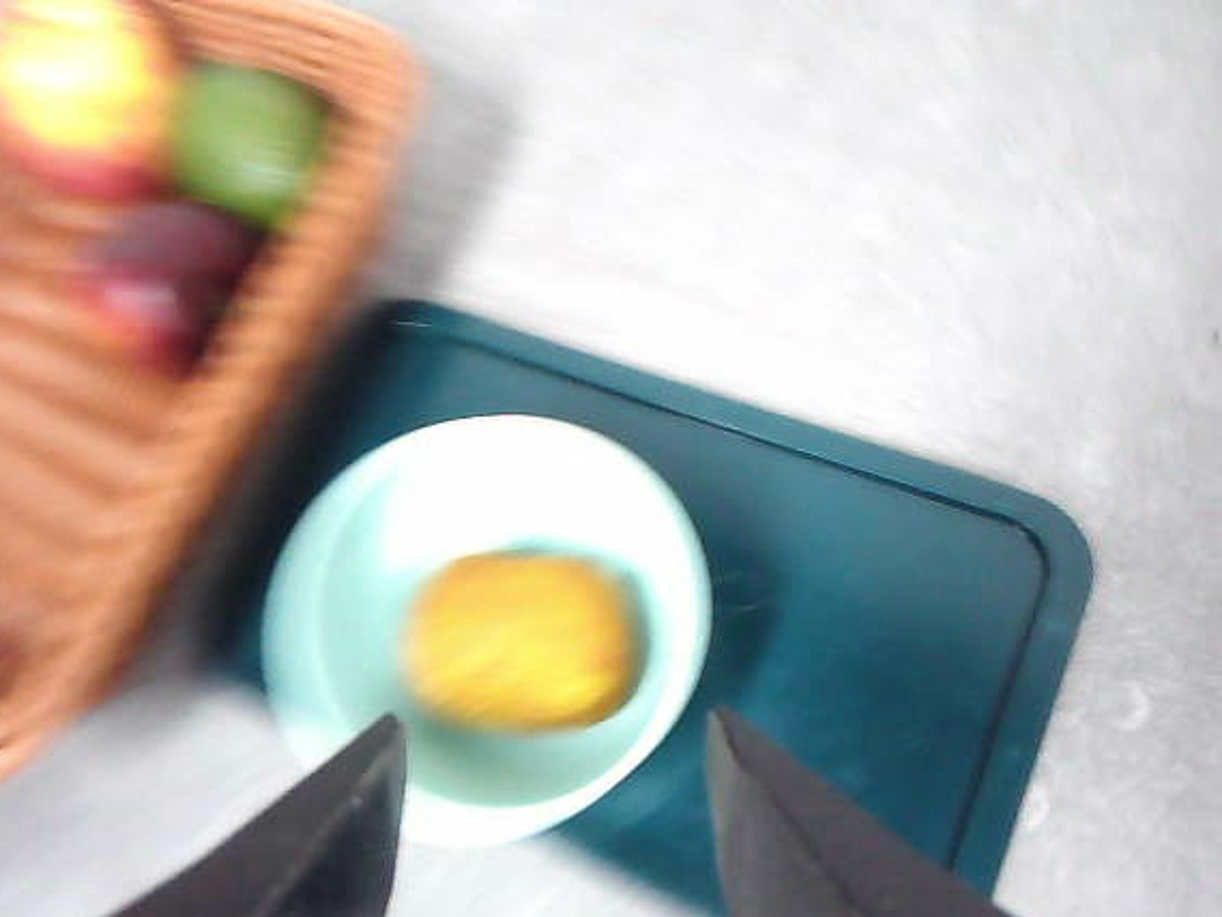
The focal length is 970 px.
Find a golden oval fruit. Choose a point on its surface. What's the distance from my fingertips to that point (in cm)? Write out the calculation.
Where the fingertips would meet: at (559, 745), depth ≈ 12.3 cm
Golden oval fruit: at (250, 147), depth ≈ 33.7 cm
Ahead = object depth - fingertip depth = 33.7 - 12.3 = 21.4 cm
Right of the fingertips ≈ -10.6 cm
Down from the fingertips ≈ -15.7 cm
Distance = sqrt(ahead^2 + right^2 + down^2) = sqrt(21.4^2 + (-10.6)^2 + (-15.7)^2) = 28.6 cm
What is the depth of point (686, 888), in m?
0.29
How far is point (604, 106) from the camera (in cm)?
39.1
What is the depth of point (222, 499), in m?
0.36
